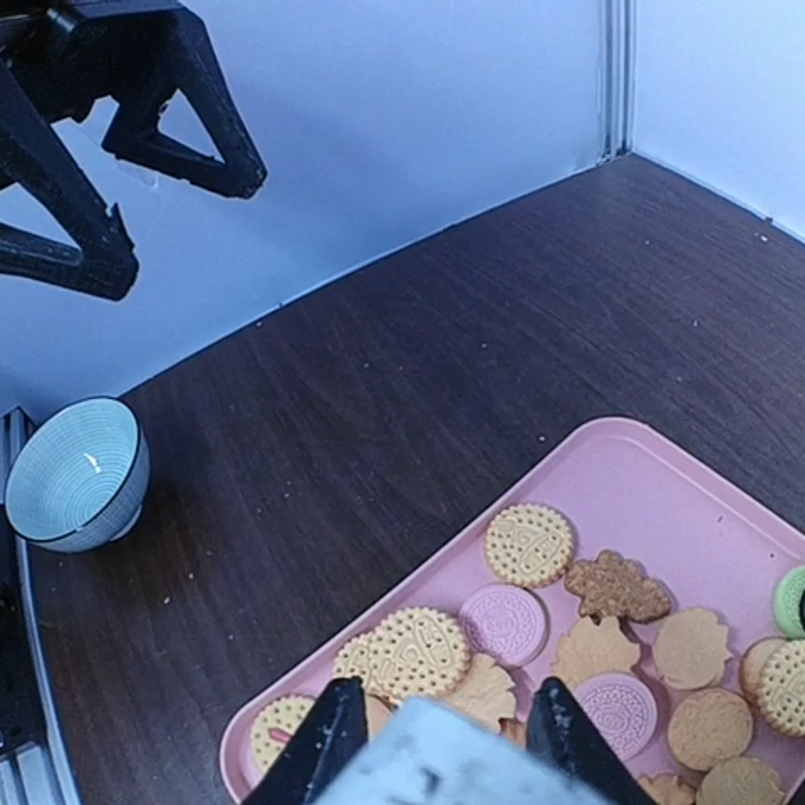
how far the pink tray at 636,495 from gripper fingers
Answer in millimeters. Around 246 mm, I'd say.
Give me the range from the camera to the round golden cookie at 527,537. Answer in millimeters. I'd say 293 mm.
what sideways move puts the gripper in line with the round golden cookie at 527,537? Answer in millimeters. Should be 45 mm to the right.
